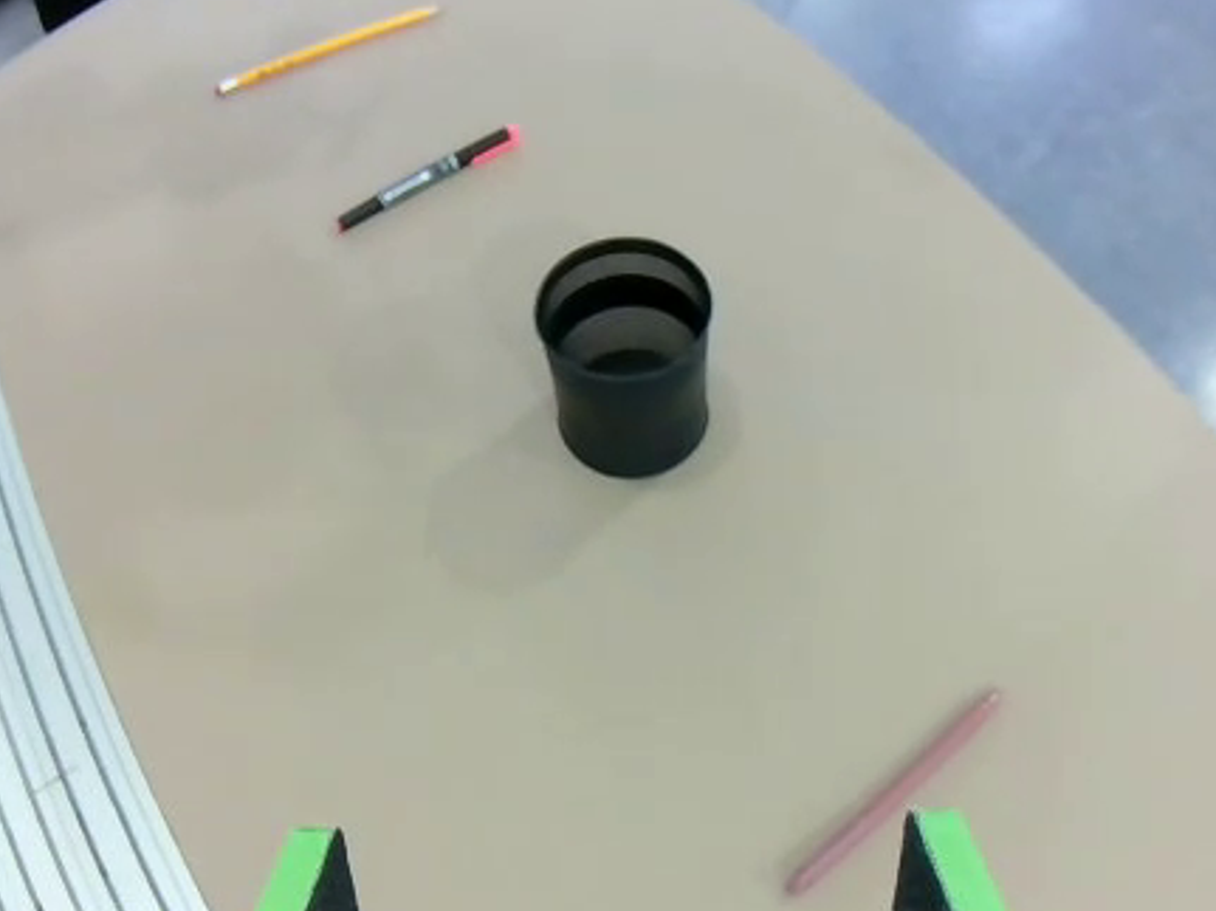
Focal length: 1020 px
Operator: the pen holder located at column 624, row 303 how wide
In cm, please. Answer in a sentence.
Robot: To grasp the pen holder located at column 624, row 303, the gripper must open about 7 centimetres.
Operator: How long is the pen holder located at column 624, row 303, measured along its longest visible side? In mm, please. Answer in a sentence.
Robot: The true length of the pen holder located at column 624, row 303, not its pixel size, is 121 millimetres.
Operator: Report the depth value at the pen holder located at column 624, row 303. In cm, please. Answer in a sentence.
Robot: The distance between the lens and the pen holder located at column 624, row 303 is 51 centimetres.
